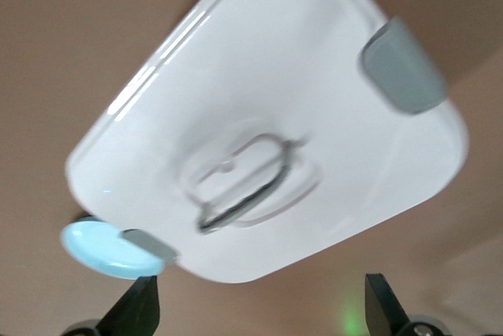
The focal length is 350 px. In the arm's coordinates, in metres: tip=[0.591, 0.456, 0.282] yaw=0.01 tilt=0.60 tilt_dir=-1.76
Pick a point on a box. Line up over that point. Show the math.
Box: at (264, 105)
Going straight down, the gripper lands at: (289, 123)
Offset right in the image: about -0.018 m
Offset up in the image: about 0.014 m
Image right, in the arm's axes = (cos(yaw), sin(yaw)) = (cos(0.01), sin(0.01)) = (1.000, 0.010)
Image up, in the arm's axes = (-sin(yaw), cos(yaw)) = (-0.010, 1.000)
Move = offset right * image right + offset up * image up = -0.018 * (1.000, 0.010) + 0.014 * (-0.010, 1.000) = (-0.018, 0.014) m
New position = tip + move = (0.591, 0.456) + (-0.018, 0.014) = (0.573, 0.470) m
Length of the move = sqrt((-0.018)^2 + 0.014^2) = 0.023 m
Already lined up (within 0.02 m)? 0.023 >= 0.02, so no
